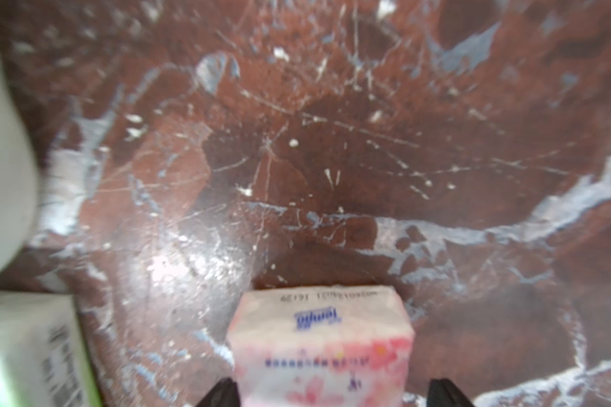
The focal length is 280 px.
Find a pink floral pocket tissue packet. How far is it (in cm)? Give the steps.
Location: (321, 342)
Endpoints: (236, 381), (405, 381)
Apparent size = 405 − 236 = 169 px
True size ≈ 5.0 cm
Distance = focal length × true size / apparent size = 280 × 5.0 / 169 = 8.3 cm
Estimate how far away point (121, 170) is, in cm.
8.6
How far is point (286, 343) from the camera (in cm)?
7.7
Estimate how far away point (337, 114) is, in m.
0.08
